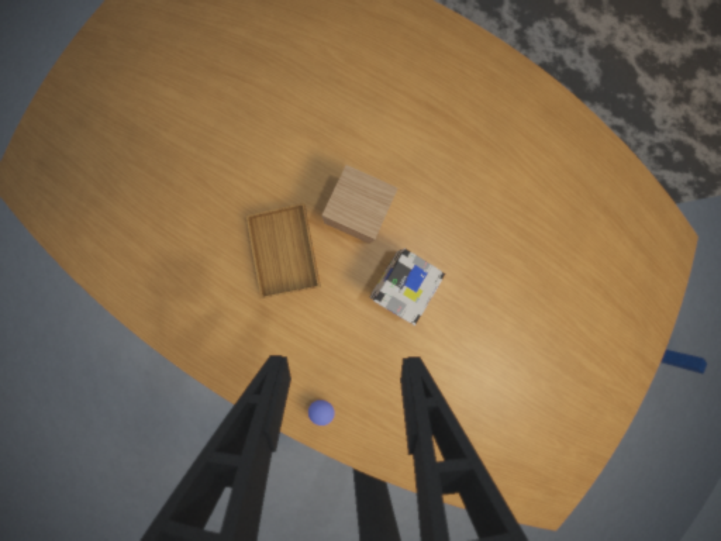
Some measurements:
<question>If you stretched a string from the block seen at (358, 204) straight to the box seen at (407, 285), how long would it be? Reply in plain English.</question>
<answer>Around 9.3 cm, point to point.</answer>
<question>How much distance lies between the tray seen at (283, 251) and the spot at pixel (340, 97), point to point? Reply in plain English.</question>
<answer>My estimate is 20.1 cm.</answer>
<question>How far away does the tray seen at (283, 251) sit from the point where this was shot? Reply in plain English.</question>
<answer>36.6 cm.</answer>
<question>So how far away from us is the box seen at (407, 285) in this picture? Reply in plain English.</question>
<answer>Estimated at 32.9 cm.</answer>
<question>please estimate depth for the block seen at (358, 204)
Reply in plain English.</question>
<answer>Close to 31.8 cm.</answer>
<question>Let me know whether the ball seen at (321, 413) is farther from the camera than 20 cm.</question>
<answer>Yes</answer>
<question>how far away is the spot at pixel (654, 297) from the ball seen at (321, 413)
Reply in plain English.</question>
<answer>55.4 cm</answer>
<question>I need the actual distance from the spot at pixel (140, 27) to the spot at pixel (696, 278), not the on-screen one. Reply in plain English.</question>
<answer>Looks like 282.6 cm.</answer>
